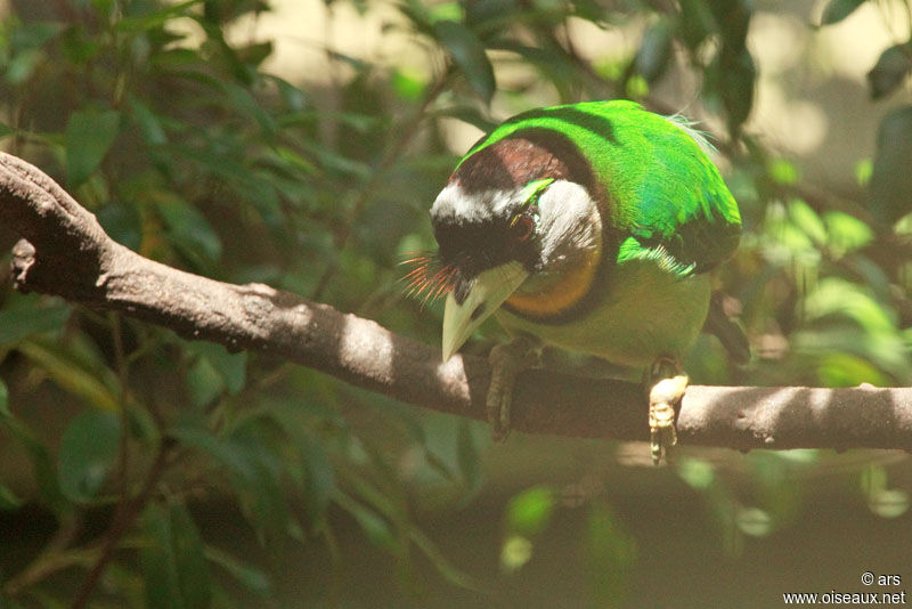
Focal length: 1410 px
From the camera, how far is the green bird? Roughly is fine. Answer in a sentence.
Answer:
That's 419 mm.
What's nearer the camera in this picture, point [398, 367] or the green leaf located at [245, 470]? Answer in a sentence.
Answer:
Point [398, 367] is closest.
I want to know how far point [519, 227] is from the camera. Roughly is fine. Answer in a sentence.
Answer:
I'd estimate 397 mm.
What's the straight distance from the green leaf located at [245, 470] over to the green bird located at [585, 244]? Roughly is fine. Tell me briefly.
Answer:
147 mm
